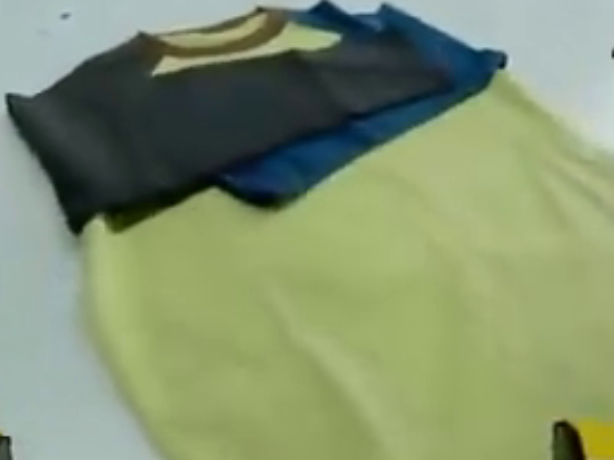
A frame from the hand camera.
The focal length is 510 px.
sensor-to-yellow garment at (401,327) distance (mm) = 213
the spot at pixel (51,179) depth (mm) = 256
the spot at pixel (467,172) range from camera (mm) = 294
